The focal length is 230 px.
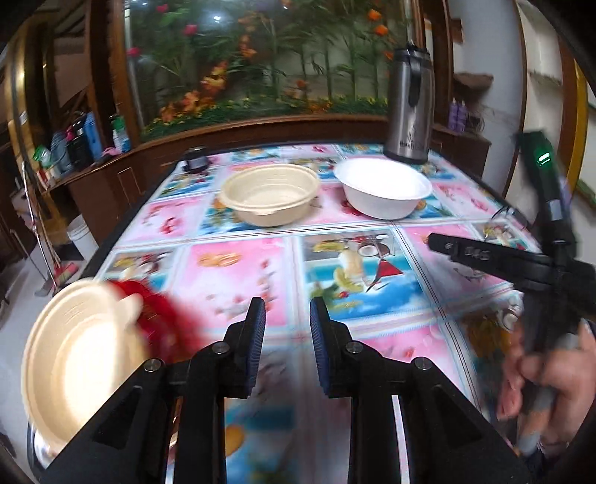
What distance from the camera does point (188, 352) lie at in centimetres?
18.0

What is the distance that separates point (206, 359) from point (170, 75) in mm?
1494

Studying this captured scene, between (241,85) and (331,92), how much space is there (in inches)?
20.79

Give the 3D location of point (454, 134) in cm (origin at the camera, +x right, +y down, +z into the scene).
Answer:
(105.3, -69.0, 103.4)

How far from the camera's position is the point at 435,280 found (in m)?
0.222

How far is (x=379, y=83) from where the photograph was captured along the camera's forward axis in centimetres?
109.4

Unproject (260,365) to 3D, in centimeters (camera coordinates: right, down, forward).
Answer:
(-2.2, 10.0, 17.1)

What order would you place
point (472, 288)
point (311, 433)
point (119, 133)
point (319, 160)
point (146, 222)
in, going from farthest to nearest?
point (119, 133)
point (319, 160)
point (146, 222)
point (472, 288)
point (311, 433)

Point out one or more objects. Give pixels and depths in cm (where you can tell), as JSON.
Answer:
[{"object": "cream bowl", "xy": [269, 199]}, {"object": "steel thermos jug", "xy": [409, 104], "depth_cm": 38.8}, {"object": "white bowl", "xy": [384, 191]}, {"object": "red plate", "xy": [164, 316], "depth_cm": 17.1}, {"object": "cream plate", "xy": [78, 368]}]

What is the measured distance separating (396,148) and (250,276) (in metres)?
0.483

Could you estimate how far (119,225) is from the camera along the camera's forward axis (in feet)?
1.192

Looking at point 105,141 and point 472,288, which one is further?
point 105,141

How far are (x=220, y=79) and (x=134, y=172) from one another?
0.778 metres

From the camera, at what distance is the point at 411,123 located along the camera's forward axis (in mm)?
436

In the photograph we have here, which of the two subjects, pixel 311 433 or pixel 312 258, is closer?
pixel 311 433

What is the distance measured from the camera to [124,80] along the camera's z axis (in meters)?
0.835

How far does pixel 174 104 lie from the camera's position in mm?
1053

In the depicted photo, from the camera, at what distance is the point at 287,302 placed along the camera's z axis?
22.1 cm
